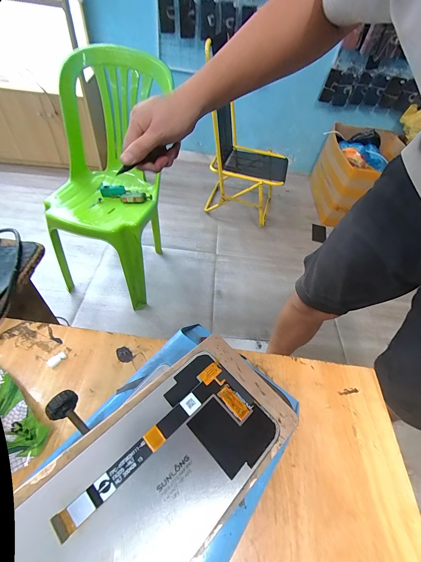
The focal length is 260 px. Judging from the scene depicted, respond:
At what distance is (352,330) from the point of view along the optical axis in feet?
3.858

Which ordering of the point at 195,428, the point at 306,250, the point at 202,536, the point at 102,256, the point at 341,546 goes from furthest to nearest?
the point at 306,250 > the point at 102,256 > the point at 341,546 > the point at 195,428 > the point at 202,536

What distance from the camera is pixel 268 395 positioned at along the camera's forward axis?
17.3 cm

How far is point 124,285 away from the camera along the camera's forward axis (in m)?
1.271

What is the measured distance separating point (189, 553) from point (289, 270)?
1370 mm

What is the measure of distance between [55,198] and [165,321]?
0.647 metres

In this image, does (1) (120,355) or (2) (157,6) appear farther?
(2) (157,6)

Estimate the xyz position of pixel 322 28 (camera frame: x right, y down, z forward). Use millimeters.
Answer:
(152, -342, 357)

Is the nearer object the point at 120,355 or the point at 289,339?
the point at 120,355

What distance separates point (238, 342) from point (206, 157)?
1.468 meters

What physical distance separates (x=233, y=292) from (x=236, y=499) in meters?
1.173

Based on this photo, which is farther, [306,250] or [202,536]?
[306,250]

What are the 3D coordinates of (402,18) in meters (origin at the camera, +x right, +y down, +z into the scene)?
(0.152, -0.208, 0.208)

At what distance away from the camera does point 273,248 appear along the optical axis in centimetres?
152.2

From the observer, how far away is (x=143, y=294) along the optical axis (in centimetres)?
119.9

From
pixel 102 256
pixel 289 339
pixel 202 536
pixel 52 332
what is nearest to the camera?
pixel 202 536

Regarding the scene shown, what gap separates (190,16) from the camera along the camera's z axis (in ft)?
4.477

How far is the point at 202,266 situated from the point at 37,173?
60.22 inches

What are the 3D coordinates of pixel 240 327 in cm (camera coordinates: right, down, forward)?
(13.4, 20.9, 117.7)

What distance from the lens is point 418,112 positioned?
1.557m

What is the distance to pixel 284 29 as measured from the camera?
36.2 centimetres

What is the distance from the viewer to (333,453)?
0.277m

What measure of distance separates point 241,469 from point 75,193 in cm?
114.5
